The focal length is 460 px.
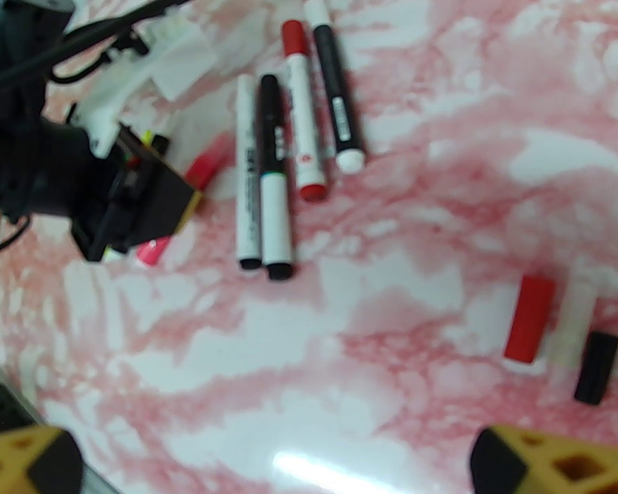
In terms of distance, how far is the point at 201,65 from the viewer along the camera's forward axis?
0.815 feet

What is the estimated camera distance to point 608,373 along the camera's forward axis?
0.15m

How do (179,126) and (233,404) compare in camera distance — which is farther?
(179,126)

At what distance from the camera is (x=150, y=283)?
0.34 meters

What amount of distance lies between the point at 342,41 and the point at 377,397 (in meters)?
0.23

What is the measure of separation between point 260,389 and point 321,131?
6.36 inches

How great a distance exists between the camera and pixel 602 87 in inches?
7.35

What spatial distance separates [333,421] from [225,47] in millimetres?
306

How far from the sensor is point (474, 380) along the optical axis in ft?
0.65

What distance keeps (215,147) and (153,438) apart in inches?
8.74

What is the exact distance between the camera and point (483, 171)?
0.22 meters

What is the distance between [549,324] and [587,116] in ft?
0.34

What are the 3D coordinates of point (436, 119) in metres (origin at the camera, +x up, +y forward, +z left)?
(0.070, 0.239, -0.071)

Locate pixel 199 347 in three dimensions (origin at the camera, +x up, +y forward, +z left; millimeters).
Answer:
(-68, 296, 73)

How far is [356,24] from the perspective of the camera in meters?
0.29

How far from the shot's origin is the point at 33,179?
8.16 inches

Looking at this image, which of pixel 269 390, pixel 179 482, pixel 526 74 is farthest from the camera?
pixel 179 482

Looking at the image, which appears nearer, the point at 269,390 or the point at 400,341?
the point at 400,341

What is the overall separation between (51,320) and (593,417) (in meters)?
0.48

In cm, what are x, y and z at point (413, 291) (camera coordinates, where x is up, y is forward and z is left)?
(-2.2, 22.6, -5.3)

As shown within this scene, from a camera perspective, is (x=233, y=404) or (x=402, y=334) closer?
(x=402, y=334)

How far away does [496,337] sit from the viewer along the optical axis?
0.646 ft

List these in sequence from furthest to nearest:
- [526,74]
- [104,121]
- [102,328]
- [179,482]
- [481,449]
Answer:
[102,328]
[179,482]
[104,121]
[526,74]
[481,449]
